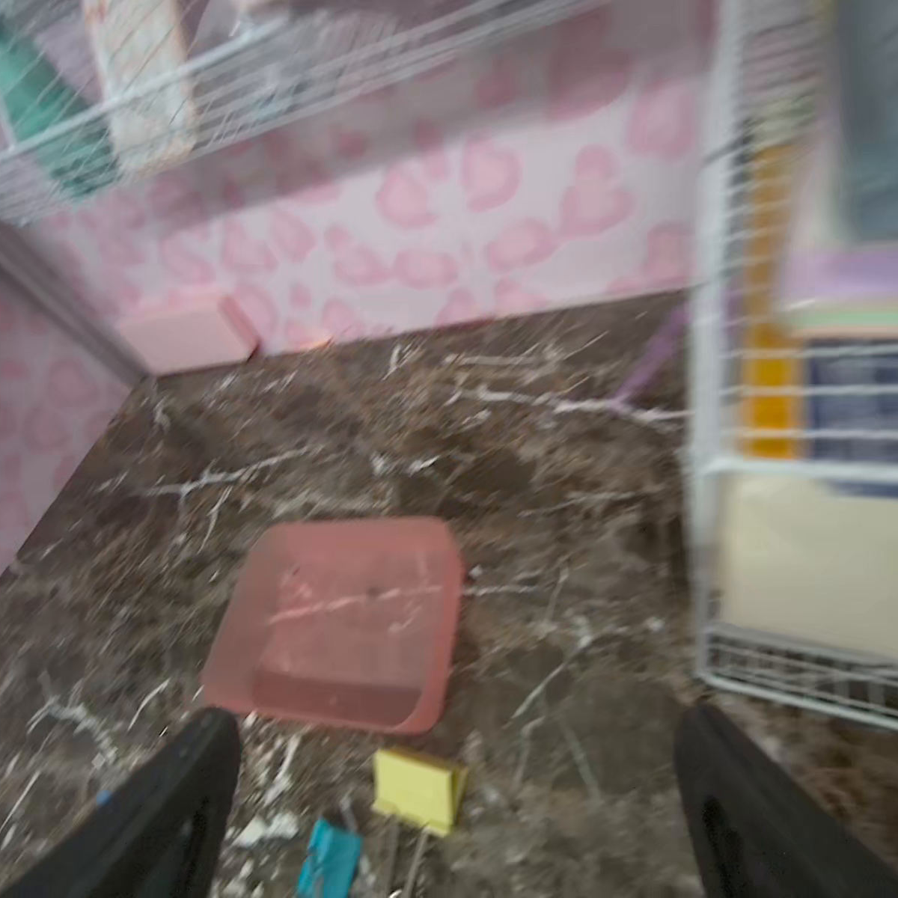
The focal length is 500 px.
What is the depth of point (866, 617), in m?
0.12
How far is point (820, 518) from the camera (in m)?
0.14
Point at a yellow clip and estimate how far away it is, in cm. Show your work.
Position in the image: (418, 780)
Edge pixels: (374, 778), (459, 802)
Size in the image = sqrt((459 - 374)^2 + (802 - 778)^2) = 88 px
Physical size ≈ 5.3 cm
Distance = focal length * physical size / size in the image = 500 * 5.3 / 88 = 30.1 cm
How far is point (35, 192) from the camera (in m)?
0.41
